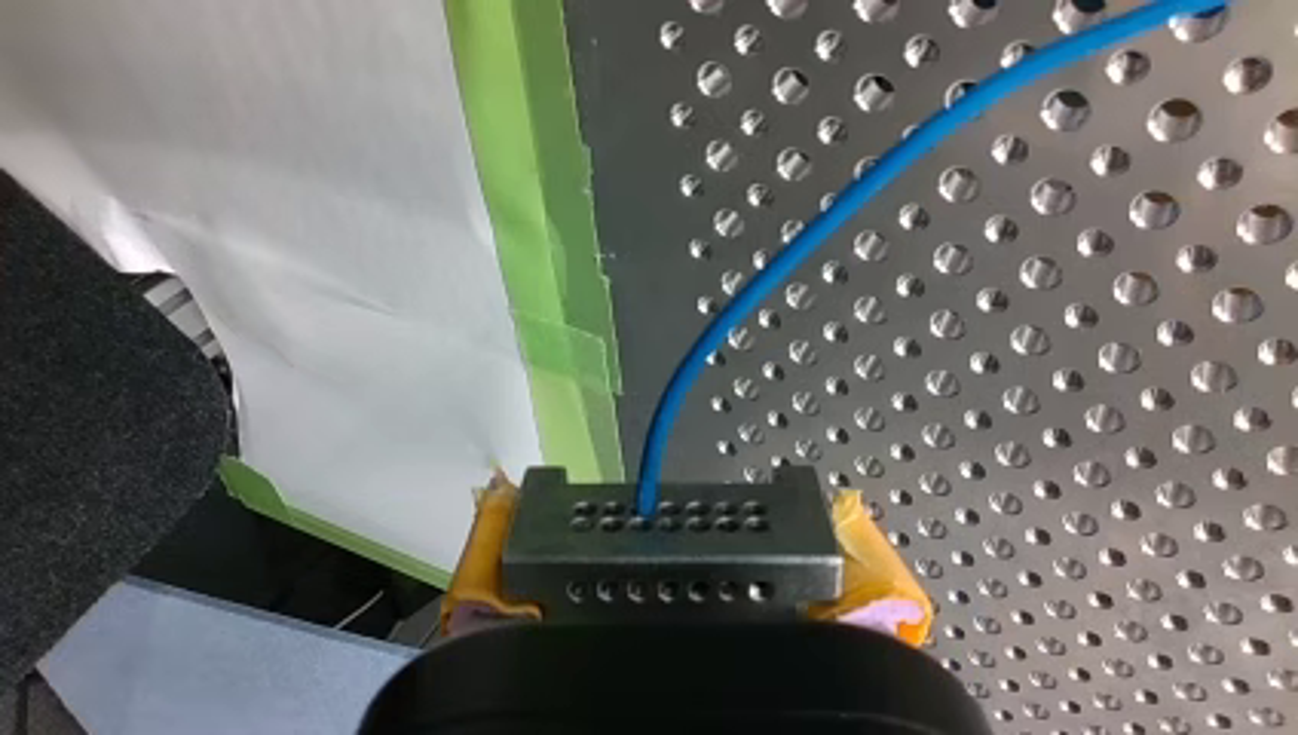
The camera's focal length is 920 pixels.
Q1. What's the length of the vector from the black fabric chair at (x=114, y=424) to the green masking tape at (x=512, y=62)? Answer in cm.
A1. About 36.6 cm.

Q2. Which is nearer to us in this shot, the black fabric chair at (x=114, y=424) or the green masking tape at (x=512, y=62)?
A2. The green masking tape.

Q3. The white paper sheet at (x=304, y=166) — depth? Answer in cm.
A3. About 34.9 cm.

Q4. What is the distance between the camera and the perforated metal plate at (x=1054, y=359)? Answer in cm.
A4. About 22.8 cm.

